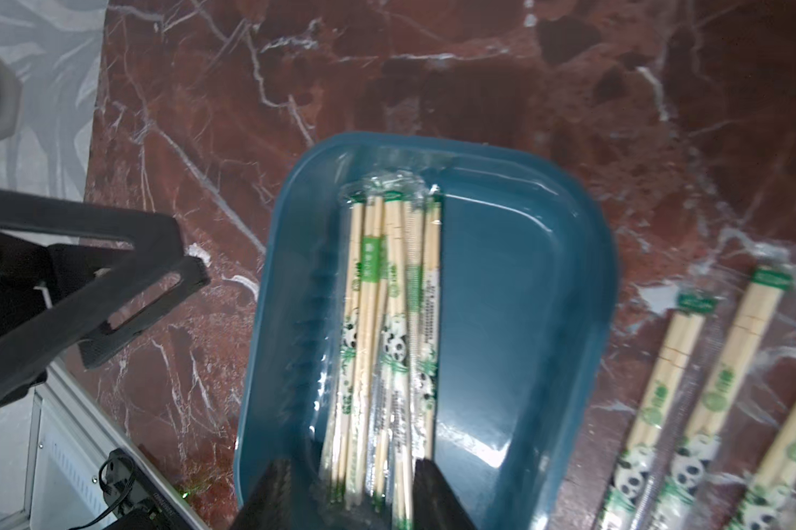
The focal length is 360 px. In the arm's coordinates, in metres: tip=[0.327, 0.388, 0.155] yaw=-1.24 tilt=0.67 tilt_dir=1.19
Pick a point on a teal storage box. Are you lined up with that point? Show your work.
Teal storage box: at (514, 306)
Going straight down, the gripper lands at: (475, 347)
Gap right in the image ~ 0.021 m
Gap up in the image ~ 0.024 m
Image right, in the arm's axes = (cos(yaw), sin(yaw)) = (cos(-1.24), sin(-1.24)) = (0.325, -0.946)
Image up, in the arm's axes = (-sin(yaw), cos(yaw)) = (0.946, 0.325)
Move = gap right * image right + gap up * image up = 0.021 * (0.325, -0.946) + 0.024 * (0.946, 0.325) = (0.030, -0.012) m
New position = tip + move = (0.327, 0.388) + (0.030, -0.012) = (0.357, 0.376) m
Length of the move = sqrt(0.030**2 + (-0.012)**2) = 0.032 m
Lined up (within 0.02 m)? 0.032 >= 0.02, so no
